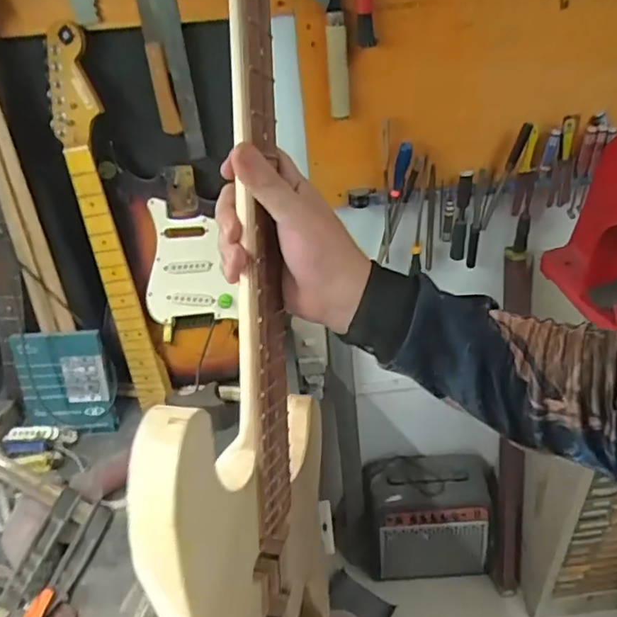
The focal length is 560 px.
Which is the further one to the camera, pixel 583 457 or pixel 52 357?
pixel 52 357

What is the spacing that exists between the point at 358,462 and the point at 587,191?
83.8 cm

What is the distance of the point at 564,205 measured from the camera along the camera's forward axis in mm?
1097

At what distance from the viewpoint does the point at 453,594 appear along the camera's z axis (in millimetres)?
1489

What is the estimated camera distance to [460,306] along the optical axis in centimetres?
42.6

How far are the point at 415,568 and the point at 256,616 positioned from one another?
118.2cm

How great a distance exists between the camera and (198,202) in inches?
38.42

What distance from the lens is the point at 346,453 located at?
1435 mm

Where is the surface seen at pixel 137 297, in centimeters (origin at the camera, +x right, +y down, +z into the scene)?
(-28.4, -1.9, 94.2)

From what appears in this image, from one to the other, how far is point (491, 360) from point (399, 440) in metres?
1.13

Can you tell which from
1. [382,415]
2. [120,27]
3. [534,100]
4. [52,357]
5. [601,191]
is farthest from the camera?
[382,415]

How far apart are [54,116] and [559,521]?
1.26m

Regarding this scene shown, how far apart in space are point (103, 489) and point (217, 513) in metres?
0.57

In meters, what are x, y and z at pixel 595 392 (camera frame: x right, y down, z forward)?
(0.208, 0.061, 0.407)

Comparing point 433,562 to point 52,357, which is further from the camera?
point 433,562

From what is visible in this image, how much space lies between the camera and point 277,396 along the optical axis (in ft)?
1.50

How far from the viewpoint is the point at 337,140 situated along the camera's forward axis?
111.1 cm

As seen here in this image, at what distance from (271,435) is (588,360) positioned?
0.25m

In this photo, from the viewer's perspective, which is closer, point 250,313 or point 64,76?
point 250,313

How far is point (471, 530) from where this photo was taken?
1.44m

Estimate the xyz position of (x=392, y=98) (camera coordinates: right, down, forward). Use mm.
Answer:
(155, -389, 1031)

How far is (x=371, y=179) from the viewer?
1263 mm

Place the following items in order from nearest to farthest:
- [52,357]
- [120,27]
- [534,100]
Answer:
1. [120,27]
2. [52,357]
3. [534,100]
